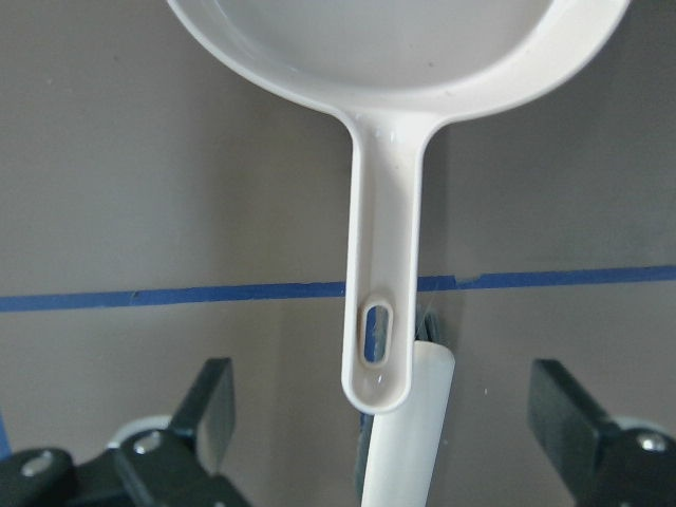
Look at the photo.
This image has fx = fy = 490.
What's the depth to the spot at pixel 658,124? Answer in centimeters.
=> 27.7 cm
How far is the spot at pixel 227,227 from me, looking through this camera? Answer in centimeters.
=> 27.2 cm
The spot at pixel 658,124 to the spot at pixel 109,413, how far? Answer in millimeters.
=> 364 mm
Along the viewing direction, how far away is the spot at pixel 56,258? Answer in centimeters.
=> 26.7 cm
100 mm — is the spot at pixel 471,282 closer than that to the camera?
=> No
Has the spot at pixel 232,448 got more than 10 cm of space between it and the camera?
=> Yes
